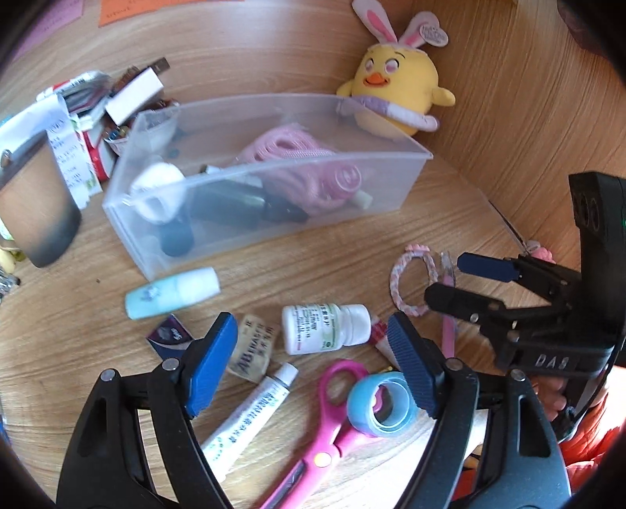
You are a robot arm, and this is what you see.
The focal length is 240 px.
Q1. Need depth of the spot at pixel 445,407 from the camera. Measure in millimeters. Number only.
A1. 50

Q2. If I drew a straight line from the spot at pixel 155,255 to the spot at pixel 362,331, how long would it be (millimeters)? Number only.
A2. 146

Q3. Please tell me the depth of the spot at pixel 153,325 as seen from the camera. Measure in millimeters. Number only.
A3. 133

